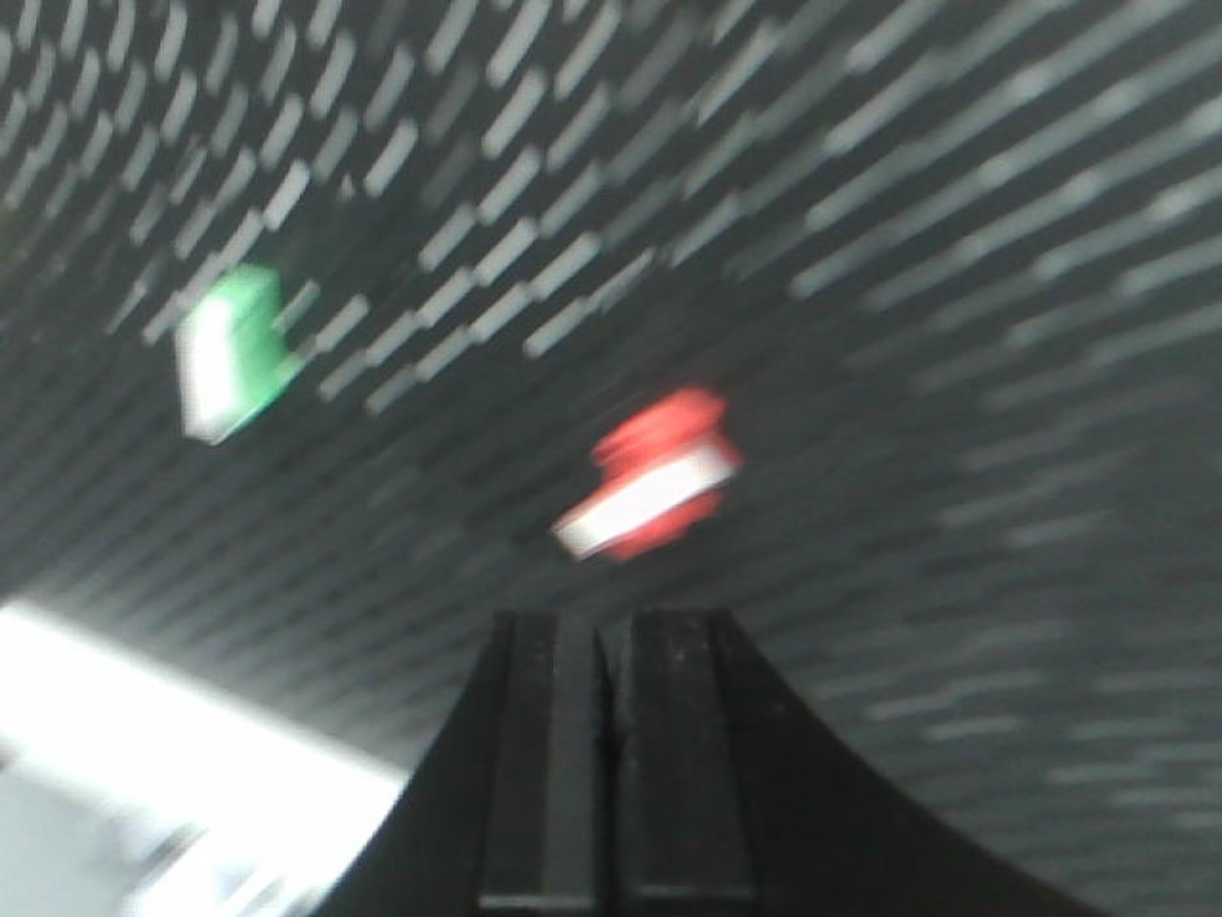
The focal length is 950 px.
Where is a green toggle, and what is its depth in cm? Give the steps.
Position in the image: (233, 350)
Edges: (212, 286), (249, 420)
Size in pixels = √((249 − 212)² + (420 − 286)²) = 139 px
True size ≈ 4.1 cm
Distance from the camera = focal length × true size / size in pixels = 950 × 4.1 / 139 = 28.0 cm
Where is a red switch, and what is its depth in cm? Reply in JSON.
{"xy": [655, 476], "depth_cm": 25.6}
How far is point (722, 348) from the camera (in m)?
0.234
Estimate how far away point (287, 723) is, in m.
0.360
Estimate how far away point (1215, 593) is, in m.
0.223
